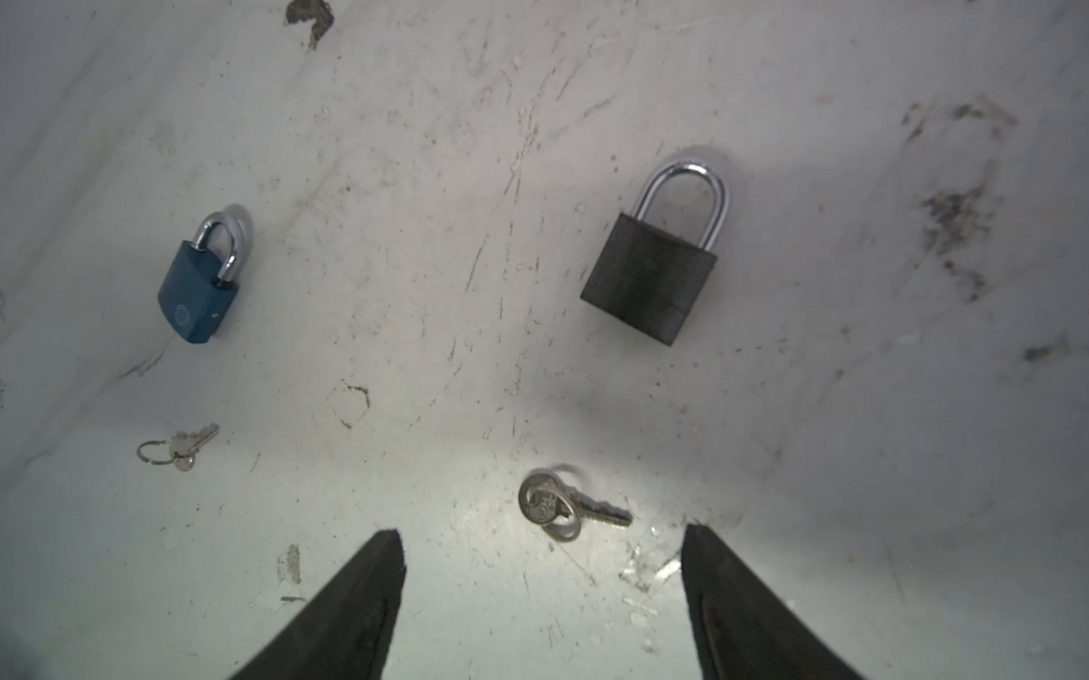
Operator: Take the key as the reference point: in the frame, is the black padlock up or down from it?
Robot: Up
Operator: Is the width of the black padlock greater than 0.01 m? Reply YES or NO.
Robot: YES
